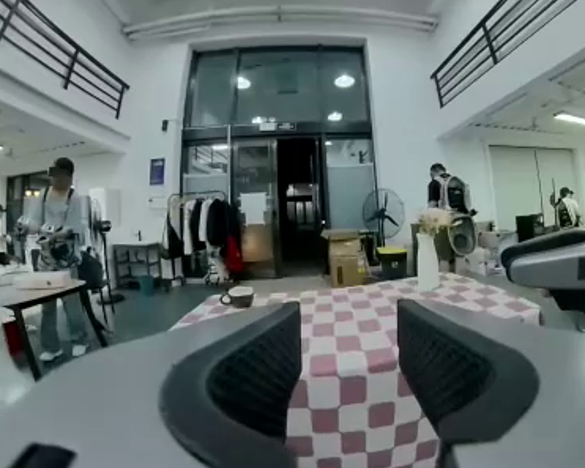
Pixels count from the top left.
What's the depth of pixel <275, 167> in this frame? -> 4061mm
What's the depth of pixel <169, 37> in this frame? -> 3733mm
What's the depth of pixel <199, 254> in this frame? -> 4544mm
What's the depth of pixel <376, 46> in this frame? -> 3506mm
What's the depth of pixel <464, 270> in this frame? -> 3280mm
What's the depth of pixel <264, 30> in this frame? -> 3592mm
